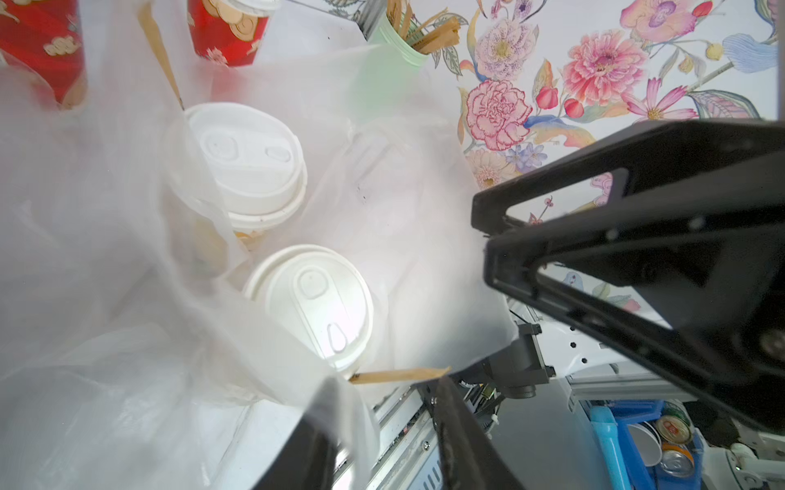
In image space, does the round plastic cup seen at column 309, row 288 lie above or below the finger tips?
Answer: above
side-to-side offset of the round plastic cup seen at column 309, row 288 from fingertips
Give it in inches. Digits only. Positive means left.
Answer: 2
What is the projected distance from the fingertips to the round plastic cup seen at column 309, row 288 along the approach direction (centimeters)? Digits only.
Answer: 6
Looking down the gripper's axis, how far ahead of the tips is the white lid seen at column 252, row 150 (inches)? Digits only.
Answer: 4
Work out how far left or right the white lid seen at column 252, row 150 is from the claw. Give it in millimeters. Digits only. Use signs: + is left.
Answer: 83
